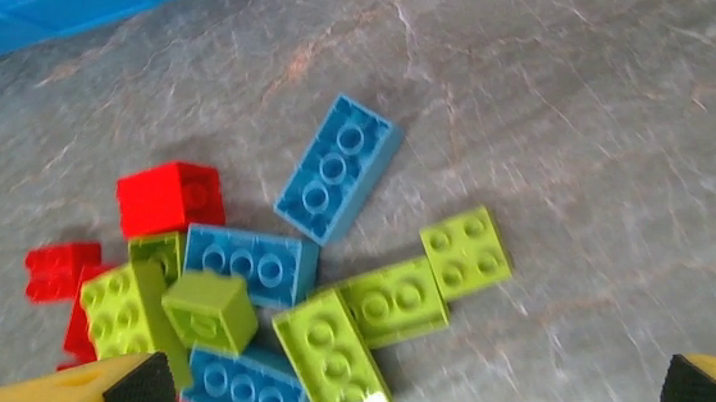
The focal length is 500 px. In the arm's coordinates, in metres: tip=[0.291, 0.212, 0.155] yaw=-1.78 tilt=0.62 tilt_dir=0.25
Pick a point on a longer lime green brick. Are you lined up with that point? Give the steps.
Longer lime green brick: at (320, 337)
Going straight down, the gripper lands at: (509, 293)
Error right in the image ≈ -0.082 m
Error up in the image ≈ -0.019 m
Image right, in the arm's axes = (cos(yaw), sin(yaw)) = (cos(-1.78), sin(-1.78)) = (-0.208, -0.978)
Image up, in the arm's axes = (-sin(yaw), cos(yaw)) = (0.978, -0.208)
Move = error right × image right + error up × image up = -0.082 × (-0.208, -0.978) + (-0.019) × (0.978, -0.208) = (-0.002, 0.084) m
New position = tip + move = (0.291, 0.212) + (-0.002, 0.084) = (0.289, 0.296) m
Length of the move = √((-0.002)² + 0.084²) = 0.084 m
Lined up (within 0.02 m)? 0.084 ≥ 0.02, so no
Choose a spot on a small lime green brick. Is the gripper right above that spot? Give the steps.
Small lime green brick: at (463, 245)
Going straight down, the gripper lands at: (509, 293)
Error right in the image ≈ -0.017 m
Error up in the image ≈ 0.023 m
Image right, in the arm's axes = (cos(yaw), sin(yaw)) = (cos(-1.78), sin(-1.78)) = (-0.208, -0.978)
Image up, in the arm's axes = (-sin(yaw), cos(yaw)) = (0.978, -0.208)
Move = error right × image right + error up × image up = -0.017 × (-0.208, -0.978) + 0.023 × (0.978, -0.208) = (0.026, 0.012) m
New position = tip + move = (0.291, 0.212) + (0.026, 0.012) = (0.317, 0.224) m
Length of the move = √(0.026² + 0.012²) = 0.029 m
Lined up (within 0.02 m)? 0.029 ≥ 0.02, so no
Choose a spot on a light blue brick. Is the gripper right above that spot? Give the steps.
Light blue brick: at (354, 145)
Going straight down, the gripper lands at: (509, 293)
Error right in the image ≈ -0.070 m
Error up in the image ≈ 0.070 m
Image right, in the arm's axes = (cos(yaw), sin(yaw)) = (cos(-1.78), sin(-1.78)) = (-0.208, -0.978)
Image up, in the arm's axes = (-sin(yaw), cos(yaw)) = (0.978, -0.208)
Move = error right × image right + error up × image up = -0.070 × (-0.208, -0.978) + 0.070 × (0.978, -0.208) = (0.083, 0.054) m
New position = tip + move = (0.291, 0.212) + (0.083, 0.054) = (0.374, 0.266) m
Length of the move = √(0.083² + 0.054²) = 0.099 m
Lined up (within 0.02 m)? 0.099 ≥ 0.02, so no
